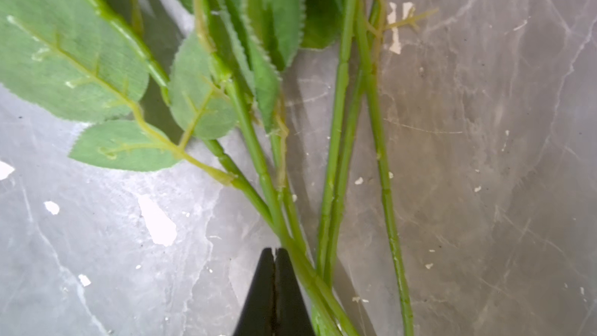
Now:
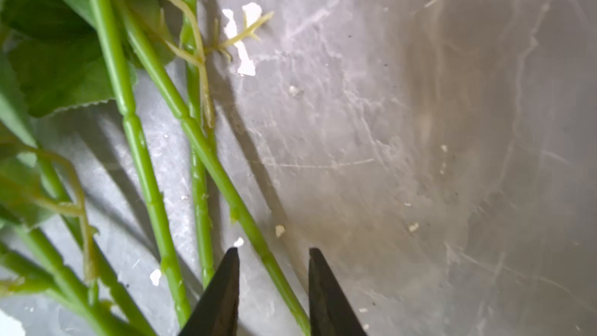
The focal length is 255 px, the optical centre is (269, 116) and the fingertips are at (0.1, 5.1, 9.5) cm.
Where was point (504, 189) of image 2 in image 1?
[538, 170]
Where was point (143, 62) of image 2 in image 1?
[355, 25]
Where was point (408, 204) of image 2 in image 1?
[477, 170]
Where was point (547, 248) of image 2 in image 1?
[556, 219]
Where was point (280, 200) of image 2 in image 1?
[395, 152]
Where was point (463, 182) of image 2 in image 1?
[514, 160]
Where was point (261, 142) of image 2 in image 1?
[393, 104]
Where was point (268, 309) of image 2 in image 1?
[366, 240]
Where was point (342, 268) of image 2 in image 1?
[425, 214]
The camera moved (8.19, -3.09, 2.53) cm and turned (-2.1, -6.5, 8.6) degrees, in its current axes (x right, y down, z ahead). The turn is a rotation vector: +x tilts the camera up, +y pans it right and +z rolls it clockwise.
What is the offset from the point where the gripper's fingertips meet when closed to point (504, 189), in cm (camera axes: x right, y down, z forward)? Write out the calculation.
In image 1: (538, 170)
Lens distortion: small
With the camera's turn undone = (538, 170) rotated by (2.1, 6.5, -8.6) degrees = (612, 119)
Parallax in x = 612 - 504 = 108 px
Pixels from centre = 612 - 269 = 343 px
Depth = (focal length × move right - pixels from centre × move ahead) / parallax = (255 × 8.19 - 343 × 2.53) / 108 = (2088.45 - 867.79) / 108 = 1220.66 / 108 = 11.3 cm
Right of the camera ≈ 10.4 cm
Down from the camera ≈ 3.0 cm
From the fingertips = (right, down, depth) - fingertips = (10.4, 3.0, 11.3) - (0.1, 5.1, 9.5) = (10.3, -2.1, 1.8) cm
Between the fingers? no
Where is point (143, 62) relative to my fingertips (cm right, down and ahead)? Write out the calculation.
In image 1: (355, 25)
Lens distortion: small
With the camera's turn undone = (355, 25) rotated by (2.1, 6.5, -8.6) degrees = (374, -5)
Parallax in x = 374 - 143 = 231 px
Pixels from centre = 374 - 269 = 105 px
Depth = (focal length × move right - pixels from centre × move ahead) / parallax = (255 × 8.19 - 105 × 2.53) / 231 = (2088.45 - 265.65) / 231 = 1822.8 / 231 = 7.9 cm
Right of the camera = (x - centre x) × depth / focal length = (143 - 269) × 7.9 / 255 = -3.9 cm
Down from the camera = (y - centre y) × depth / focal length = (62 - 116) × 7.9 / 255 = -1.7 cm
From the fingertips = (right, down, depth) - fingertips = (-3.9, -1.7, 7.9) - (0.1, 5.1, 9.5) = (-4.0, -6.8, -1.6) cm
Between the fingers? no
